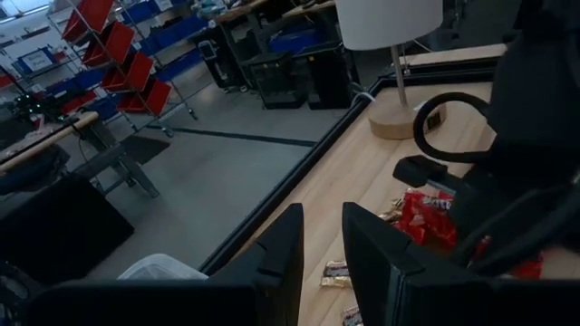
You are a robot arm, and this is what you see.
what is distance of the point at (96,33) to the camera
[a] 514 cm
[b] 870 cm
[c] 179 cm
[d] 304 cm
d
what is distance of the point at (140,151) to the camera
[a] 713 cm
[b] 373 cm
b
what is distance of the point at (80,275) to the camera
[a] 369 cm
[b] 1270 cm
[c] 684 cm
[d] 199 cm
d
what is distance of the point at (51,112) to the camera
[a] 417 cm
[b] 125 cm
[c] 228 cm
c
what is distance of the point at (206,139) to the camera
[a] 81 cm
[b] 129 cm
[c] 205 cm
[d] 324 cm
d
